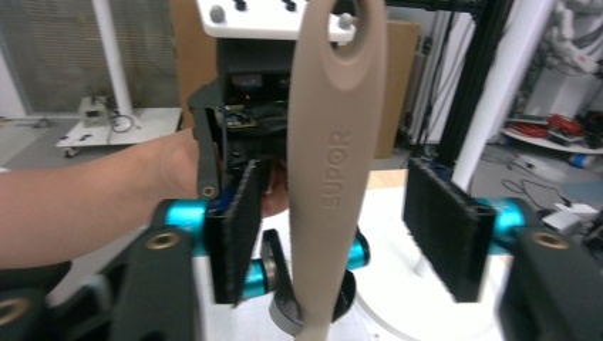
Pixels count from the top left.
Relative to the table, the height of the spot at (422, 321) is 0.0 inches.
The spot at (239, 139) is 10.5 inches above the table.
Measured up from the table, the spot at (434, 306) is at 0.0 inches.
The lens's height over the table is 13.3 inches.
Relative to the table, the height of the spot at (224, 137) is 10.6 inches.
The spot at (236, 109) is 11.0 inches above the table.
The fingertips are 10.9 inches off the table.
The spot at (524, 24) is 12.6 inches above the table.
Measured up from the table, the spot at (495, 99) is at 10.0 inches.
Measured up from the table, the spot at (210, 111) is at 10.9 inches.
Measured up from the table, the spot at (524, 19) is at 12.7 inches.
